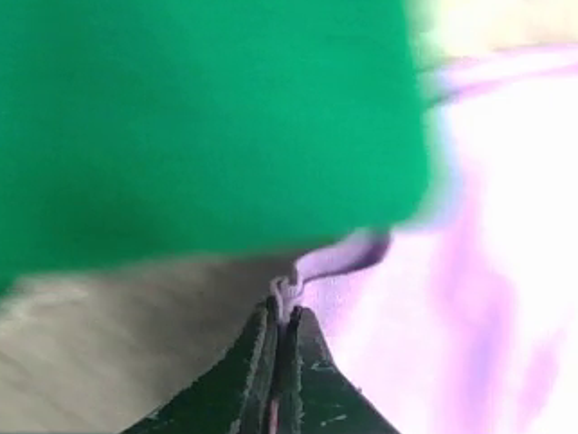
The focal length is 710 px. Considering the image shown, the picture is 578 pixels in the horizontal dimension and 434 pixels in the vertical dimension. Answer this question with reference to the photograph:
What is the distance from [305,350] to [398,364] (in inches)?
4.88

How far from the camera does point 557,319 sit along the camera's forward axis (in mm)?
257

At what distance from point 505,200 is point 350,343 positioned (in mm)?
70

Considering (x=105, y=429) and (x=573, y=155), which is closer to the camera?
(x=105, y=429)

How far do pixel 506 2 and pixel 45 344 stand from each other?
0.539 ft

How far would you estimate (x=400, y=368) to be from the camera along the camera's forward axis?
0.230m

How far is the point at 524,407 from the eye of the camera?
261mm

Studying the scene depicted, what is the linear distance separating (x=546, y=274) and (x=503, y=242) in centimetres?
2.7

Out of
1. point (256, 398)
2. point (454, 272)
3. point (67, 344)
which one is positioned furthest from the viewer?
point (454, 272)

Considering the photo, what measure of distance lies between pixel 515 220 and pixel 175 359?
12.1 cm

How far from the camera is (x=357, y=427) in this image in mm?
83

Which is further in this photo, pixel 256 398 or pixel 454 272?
pixel 454 272

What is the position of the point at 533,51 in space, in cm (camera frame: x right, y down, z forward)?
(7.7, -5.2, 22.0)

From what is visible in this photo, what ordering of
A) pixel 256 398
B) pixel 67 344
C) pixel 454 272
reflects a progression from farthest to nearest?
pixel 454 272 → pixel 67 344 → pixel 256 398

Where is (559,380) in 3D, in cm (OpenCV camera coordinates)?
(10.5, 6.4, 26.7)

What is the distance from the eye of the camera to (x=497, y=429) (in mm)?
255

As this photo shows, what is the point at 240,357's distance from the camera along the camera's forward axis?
111mm

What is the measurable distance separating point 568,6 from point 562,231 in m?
0.077

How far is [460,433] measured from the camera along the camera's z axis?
246mm

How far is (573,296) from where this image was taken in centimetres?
25.9

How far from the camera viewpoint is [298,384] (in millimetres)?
99

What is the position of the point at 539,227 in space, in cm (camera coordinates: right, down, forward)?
(8.7, 0.4, 24.2)

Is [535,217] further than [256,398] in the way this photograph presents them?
Yes
